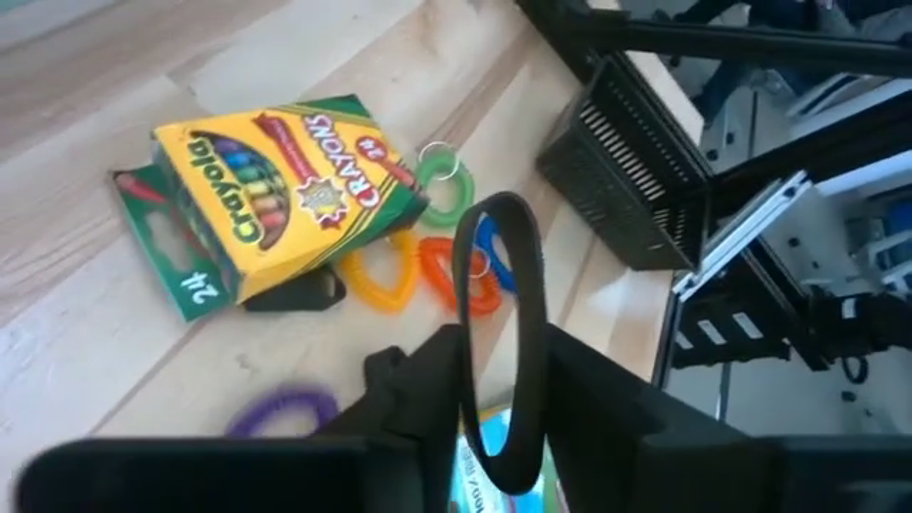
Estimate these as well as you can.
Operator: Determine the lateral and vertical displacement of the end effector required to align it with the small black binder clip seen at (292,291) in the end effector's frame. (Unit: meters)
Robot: 0.084 m left, 0.027 m down
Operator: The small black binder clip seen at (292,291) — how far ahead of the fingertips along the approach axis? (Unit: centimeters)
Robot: 9.0 cm
